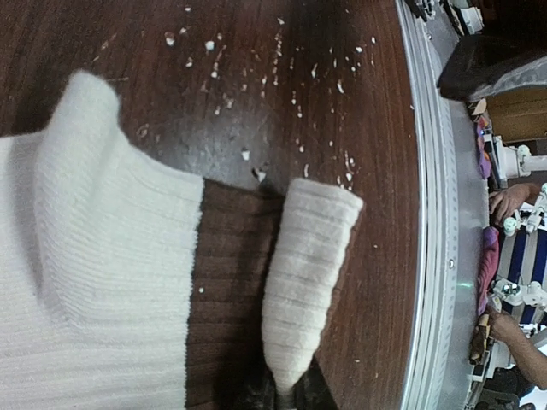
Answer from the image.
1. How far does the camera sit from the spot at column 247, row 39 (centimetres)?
Approximately 9.6 cm.
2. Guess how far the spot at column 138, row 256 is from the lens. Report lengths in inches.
Approximately 2.7 in.
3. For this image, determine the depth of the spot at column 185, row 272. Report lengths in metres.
Approximately 0.077 m.
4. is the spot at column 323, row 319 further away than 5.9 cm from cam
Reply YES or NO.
YES.
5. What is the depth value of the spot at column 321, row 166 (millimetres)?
Approximately 122 mm.
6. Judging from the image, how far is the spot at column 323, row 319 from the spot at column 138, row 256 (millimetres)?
Approximately 55 mm.
